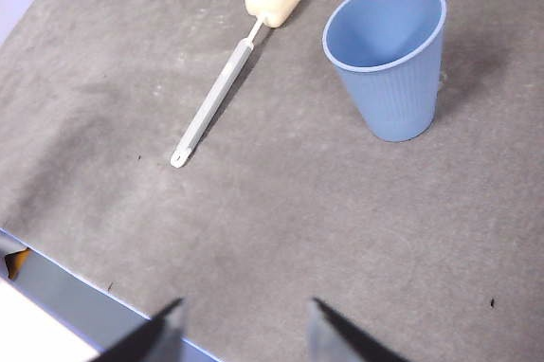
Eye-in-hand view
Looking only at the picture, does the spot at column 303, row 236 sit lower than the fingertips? Nope.
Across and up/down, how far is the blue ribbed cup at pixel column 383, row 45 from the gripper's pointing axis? Go 106 mm to the right and 83 mm up.
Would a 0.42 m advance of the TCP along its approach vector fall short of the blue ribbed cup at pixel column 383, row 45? Nope.
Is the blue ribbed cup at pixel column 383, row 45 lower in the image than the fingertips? Nope.
